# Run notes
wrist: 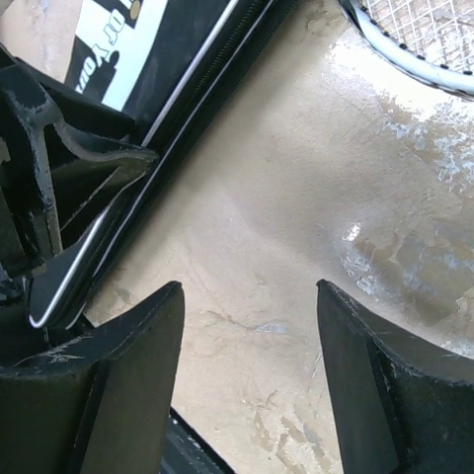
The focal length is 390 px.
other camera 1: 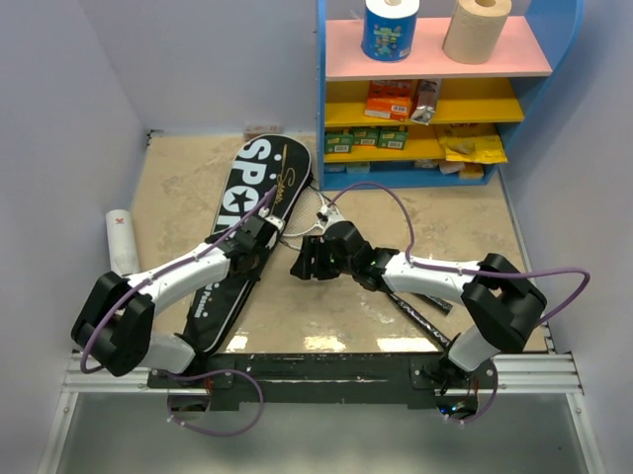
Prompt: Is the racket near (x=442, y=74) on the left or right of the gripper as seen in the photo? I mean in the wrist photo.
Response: Right

